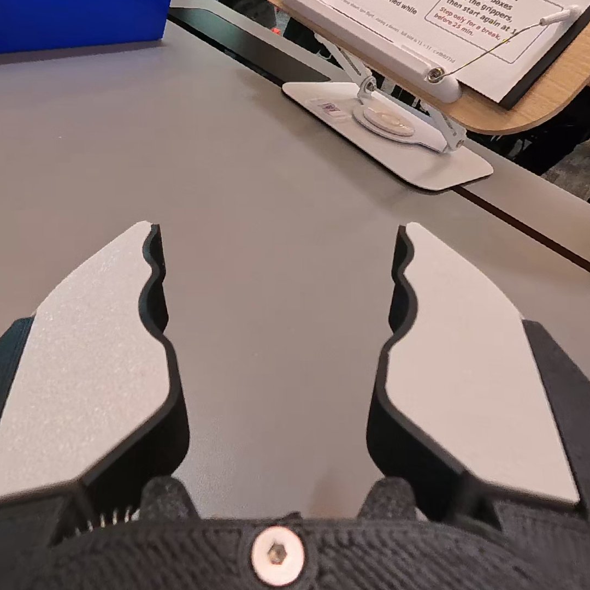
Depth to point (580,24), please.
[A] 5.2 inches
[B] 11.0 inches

B

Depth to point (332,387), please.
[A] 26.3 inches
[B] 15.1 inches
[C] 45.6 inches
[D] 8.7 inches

D

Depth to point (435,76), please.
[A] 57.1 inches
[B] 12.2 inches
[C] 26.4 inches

B

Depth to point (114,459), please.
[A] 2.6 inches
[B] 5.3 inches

A

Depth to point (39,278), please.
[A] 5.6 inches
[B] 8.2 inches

B

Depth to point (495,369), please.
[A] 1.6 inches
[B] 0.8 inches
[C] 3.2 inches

C

